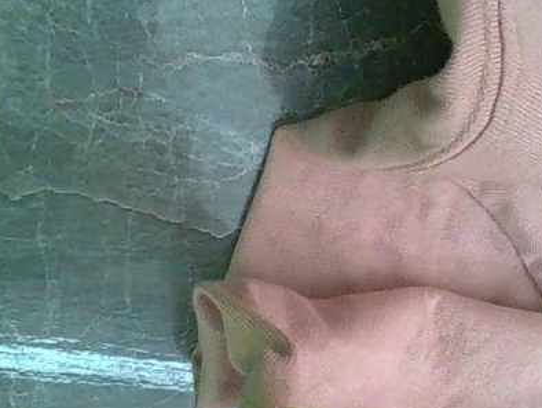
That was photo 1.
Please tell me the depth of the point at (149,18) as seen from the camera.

~0.120 meters

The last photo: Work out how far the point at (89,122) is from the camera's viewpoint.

~0.122 meters

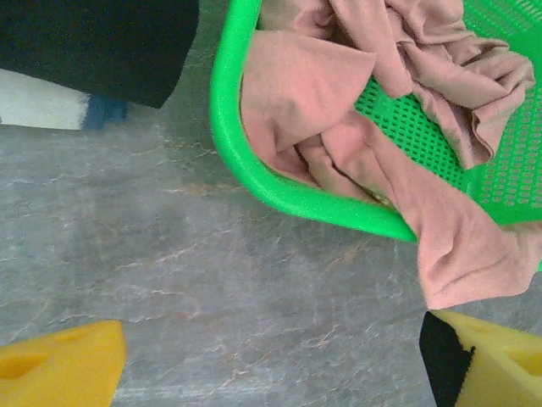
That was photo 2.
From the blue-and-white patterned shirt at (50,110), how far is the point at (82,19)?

~0.073 meters

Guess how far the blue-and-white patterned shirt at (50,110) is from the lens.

~0.191 meters

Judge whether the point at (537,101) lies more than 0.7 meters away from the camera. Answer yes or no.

no

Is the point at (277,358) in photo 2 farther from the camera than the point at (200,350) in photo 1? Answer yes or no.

yes

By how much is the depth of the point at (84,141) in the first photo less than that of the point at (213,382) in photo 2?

0.156 meters

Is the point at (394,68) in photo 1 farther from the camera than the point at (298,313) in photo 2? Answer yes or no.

no

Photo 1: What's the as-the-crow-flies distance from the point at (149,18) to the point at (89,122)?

~0.026 meters

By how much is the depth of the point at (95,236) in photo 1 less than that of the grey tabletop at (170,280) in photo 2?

0.131 meters

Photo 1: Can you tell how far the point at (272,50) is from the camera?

~0.130 meters

